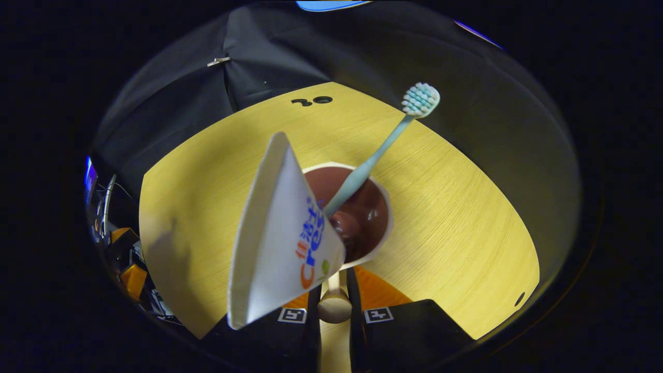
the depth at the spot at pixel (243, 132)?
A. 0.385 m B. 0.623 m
A.
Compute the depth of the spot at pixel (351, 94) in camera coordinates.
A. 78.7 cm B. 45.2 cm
B.
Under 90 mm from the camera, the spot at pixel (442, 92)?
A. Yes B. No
B.
